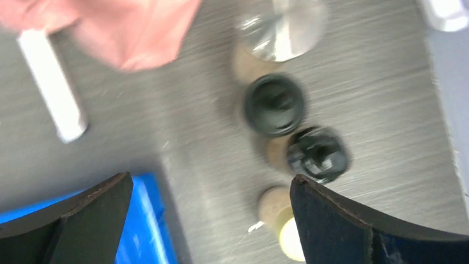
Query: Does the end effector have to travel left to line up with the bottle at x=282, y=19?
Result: Nope.
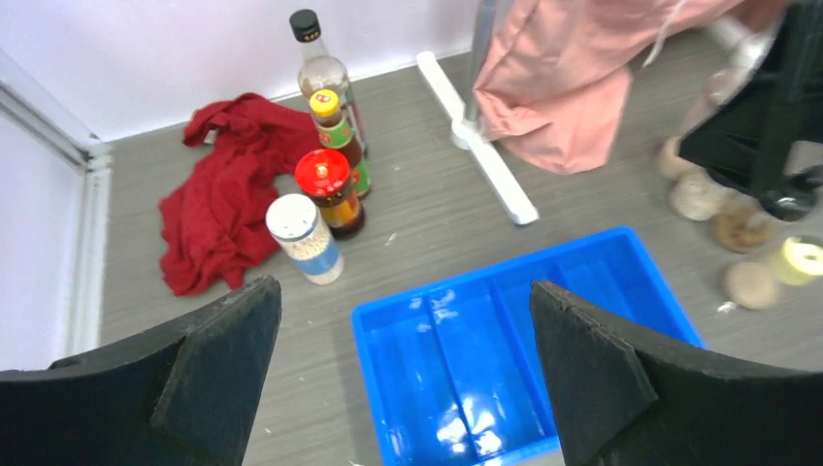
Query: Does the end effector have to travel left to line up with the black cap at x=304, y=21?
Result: Yep.
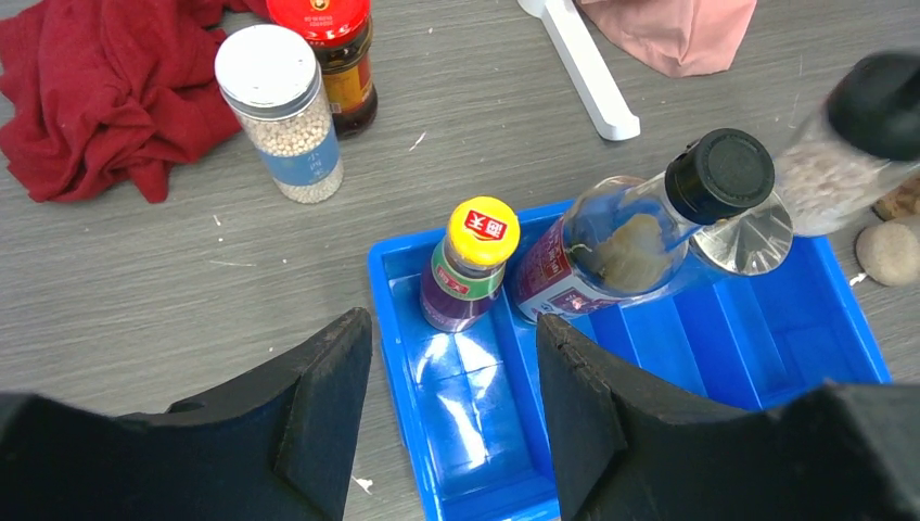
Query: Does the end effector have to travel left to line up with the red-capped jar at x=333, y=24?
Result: Yep.
